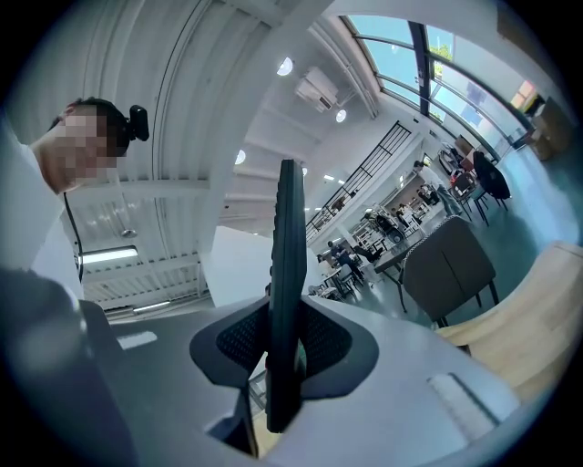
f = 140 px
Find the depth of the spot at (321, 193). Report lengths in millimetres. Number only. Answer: 6895
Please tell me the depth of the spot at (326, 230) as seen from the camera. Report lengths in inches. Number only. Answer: 263.5
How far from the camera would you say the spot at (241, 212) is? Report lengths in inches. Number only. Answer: 294.9
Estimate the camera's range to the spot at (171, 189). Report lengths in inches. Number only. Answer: 48.6
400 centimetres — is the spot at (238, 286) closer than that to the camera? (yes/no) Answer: Yes.
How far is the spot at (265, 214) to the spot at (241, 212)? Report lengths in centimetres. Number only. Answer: 158.6
